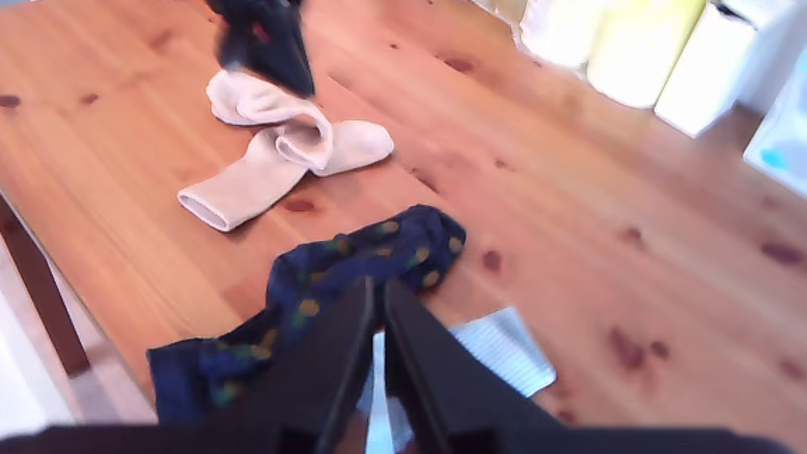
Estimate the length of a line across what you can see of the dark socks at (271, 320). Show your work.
Actual span ≈ 28.3 cm
Opposite edges: (154, 387), (451, 217)
Span in pixels = √((451 - 154)² + (387 - 217)²) = 342 px
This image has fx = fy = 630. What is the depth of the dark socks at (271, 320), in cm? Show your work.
Distance from the camera = focal length × actual span / span in pixels = 630 × 28.3 / 342 = 52.1 cm
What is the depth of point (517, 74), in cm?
80.5
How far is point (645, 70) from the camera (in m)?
0.744
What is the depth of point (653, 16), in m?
0.706
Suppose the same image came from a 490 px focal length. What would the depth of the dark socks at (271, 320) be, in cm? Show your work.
Distance from the camera = focal length × actual span / span in pixels = 490 × 28.3 / 342 = 40.5 cm
